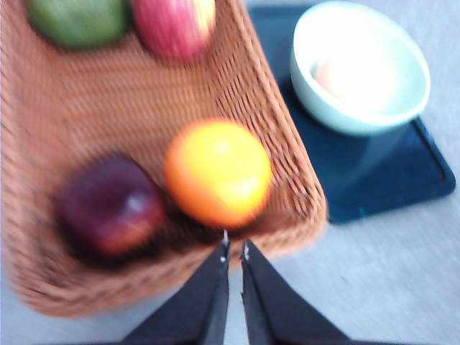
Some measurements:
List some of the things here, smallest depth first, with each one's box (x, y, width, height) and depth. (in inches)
dark purple fruit: [59, 157, 108, 100]; 7.6 in
orange fruit: [165, 119, 107, 110]; 8.6 in
green avocado: [27, 0, 103, 49]; 10.3 in
brown woven basket: [1, 0, 325, 316]; 10.4 in
red apple: [133, 0, 83, 62]; 10.7 in
dark blue tray: [250, 6, 205, 218]; 12.7 in
light green bowl: [290, 1, 141, 134]; 13.3 in
pink egg: [314, 49, 83, 64]; 13.9 in

